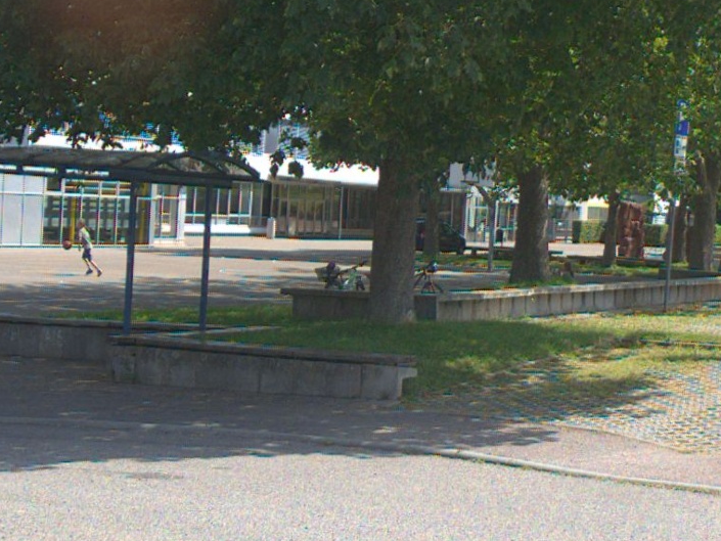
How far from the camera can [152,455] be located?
42.5 ft

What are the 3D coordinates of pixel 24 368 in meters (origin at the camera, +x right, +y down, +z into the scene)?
(-4.05, 1.13, 19.96)

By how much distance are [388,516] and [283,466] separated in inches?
99.1

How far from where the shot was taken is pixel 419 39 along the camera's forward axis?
1563 cm

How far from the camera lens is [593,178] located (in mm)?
21341

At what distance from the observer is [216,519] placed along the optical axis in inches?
393

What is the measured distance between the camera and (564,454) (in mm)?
12883

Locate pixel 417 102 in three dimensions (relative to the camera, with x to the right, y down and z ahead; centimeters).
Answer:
(56, -156, 1608)

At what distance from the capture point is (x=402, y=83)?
16.0 meters

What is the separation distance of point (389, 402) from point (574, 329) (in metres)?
5.30

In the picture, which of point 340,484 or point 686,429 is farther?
point 686,429

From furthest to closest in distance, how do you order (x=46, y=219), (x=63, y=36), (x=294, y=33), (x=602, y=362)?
(x=46, y=219), (x=602, y=362), (x=63, y=36), (x=294, y=33)

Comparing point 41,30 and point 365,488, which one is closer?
point 365,488

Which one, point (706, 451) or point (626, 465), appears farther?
point (706, 451)

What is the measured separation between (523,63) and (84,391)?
5.54m

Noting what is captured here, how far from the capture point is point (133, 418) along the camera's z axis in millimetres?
15083

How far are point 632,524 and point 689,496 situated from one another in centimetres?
127

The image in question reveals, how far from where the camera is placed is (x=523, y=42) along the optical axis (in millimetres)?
17472

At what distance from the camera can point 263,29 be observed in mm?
15585

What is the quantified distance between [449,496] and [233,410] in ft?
16.1

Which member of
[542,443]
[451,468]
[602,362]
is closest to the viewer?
[451,468]

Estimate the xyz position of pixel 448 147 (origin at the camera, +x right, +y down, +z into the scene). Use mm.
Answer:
(888, -1179, 16686)

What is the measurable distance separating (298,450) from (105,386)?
15.9 ft
